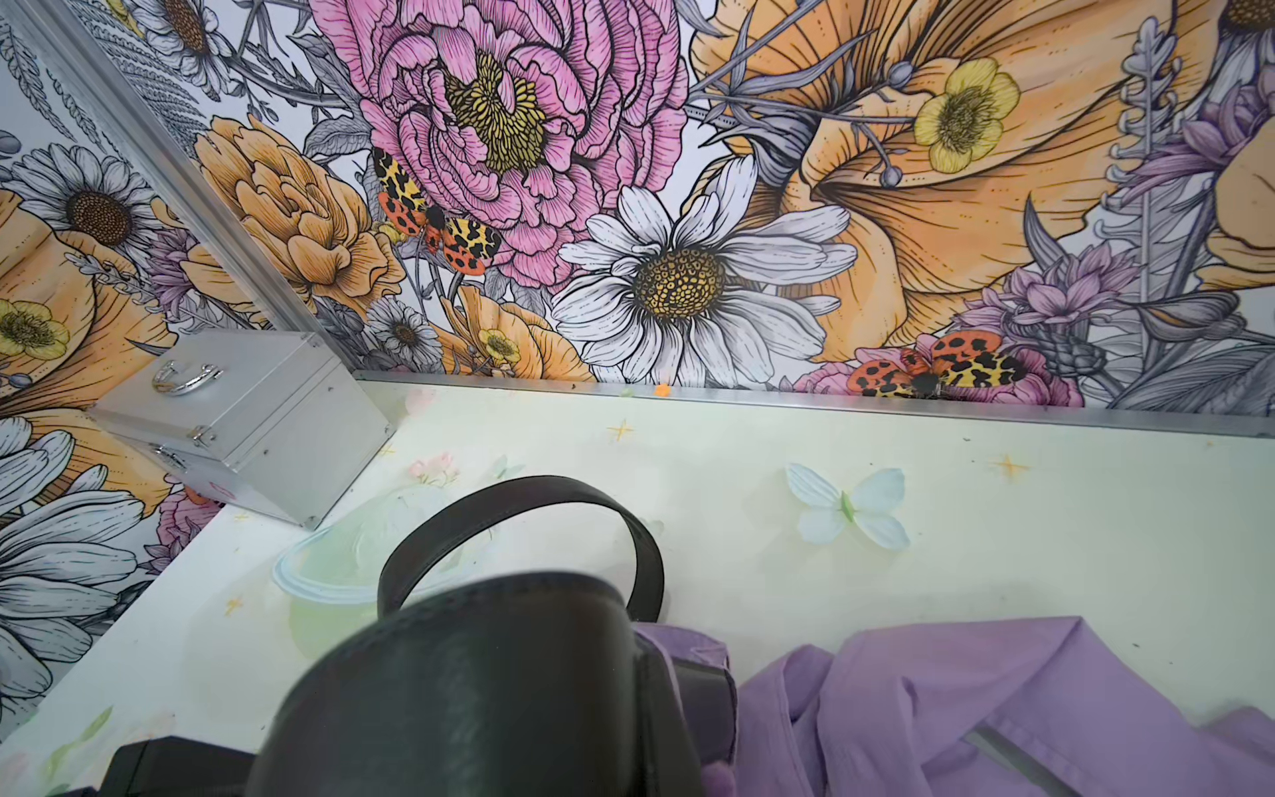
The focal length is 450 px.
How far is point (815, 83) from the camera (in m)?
0.330
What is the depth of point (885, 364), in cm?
47.9
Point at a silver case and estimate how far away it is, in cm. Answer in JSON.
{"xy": [272, 436], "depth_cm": 48.1}
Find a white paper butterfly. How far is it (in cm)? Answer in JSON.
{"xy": [874, 499], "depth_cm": 41.3}
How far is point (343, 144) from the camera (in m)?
0.483
